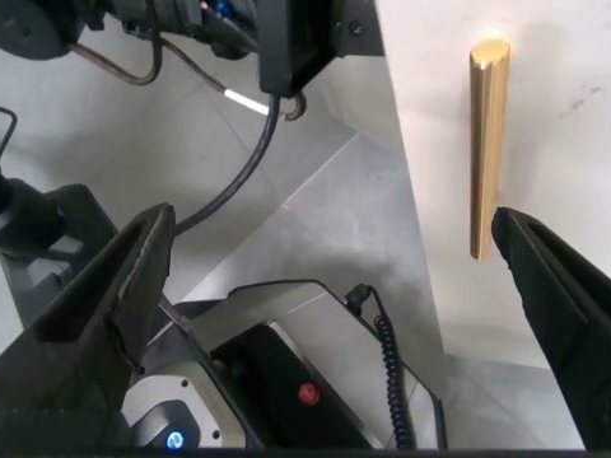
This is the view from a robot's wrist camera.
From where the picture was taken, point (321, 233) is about 0.95 meters away.
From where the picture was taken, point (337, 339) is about 0.59 meters away.
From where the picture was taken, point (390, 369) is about 0.54 meters away.
